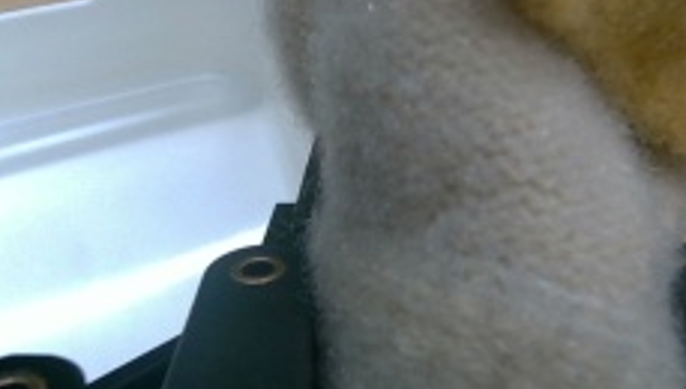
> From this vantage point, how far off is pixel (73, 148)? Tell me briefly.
Estimated at 28.9 cm.
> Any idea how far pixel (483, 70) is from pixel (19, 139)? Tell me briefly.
Just about 27.2 cm.
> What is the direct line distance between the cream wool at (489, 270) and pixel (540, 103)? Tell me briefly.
1.7 cm
